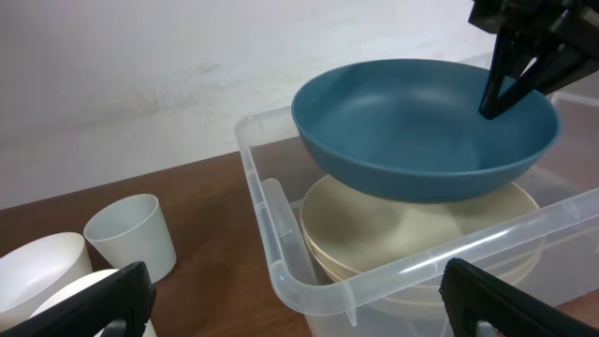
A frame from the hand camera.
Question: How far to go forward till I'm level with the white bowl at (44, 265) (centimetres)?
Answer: 20.8 cm

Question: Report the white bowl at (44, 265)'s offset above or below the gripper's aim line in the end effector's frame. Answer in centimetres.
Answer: Down 19.6 cm

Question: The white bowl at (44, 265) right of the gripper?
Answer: No

